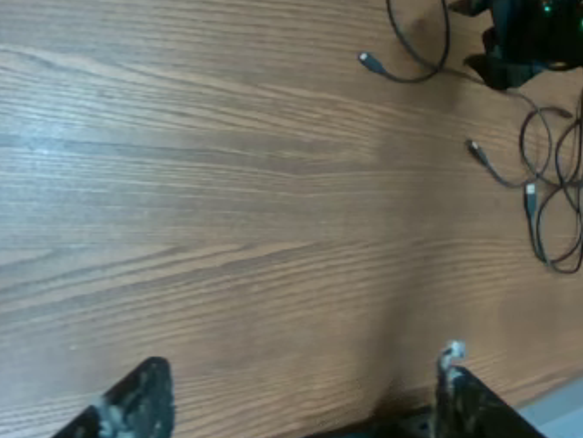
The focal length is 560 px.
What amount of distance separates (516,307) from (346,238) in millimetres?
325

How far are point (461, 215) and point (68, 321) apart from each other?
1.613 ft

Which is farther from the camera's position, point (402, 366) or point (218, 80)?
point (402, 366)

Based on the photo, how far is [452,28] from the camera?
731 millimetres

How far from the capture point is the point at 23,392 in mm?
458

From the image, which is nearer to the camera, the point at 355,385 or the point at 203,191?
the point at 203,191

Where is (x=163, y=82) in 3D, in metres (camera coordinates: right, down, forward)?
(-0.118, -0.126, 0.519)

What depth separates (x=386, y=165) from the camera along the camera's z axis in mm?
665

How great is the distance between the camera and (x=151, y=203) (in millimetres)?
513

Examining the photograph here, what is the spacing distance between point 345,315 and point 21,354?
1.064ft

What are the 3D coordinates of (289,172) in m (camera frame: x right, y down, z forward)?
(-0.001, -0.049, 0.592)

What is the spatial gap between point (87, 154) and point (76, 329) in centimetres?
14.7

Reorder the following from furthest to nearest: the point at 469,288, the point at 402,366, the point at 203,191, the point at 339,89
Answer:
1. the point at 469,288
2. the point at 402,366
3. the point at 339,89
4. the point at 203,191

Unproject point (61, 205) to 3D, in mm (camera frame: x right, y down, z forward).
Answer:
(-190, -12, 472)

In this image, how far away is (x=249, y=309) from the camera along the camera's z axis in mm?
566

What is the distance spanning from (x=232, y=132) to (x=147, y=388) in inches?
19.24

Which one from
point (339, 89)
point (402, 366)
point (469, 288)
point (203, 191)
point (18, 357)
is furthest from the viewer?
point (469, 288)

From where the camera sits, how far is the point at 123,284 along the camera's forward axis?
500 millimetres

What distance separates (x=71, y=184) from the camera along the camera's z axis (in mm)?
476

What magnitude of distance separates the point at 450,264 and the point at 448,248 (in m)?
0.02

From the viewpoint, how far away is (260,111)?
1.879ft

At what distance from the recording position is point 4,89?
44.9 centimetres

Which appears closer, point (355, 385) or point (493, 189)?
point (355, 385)
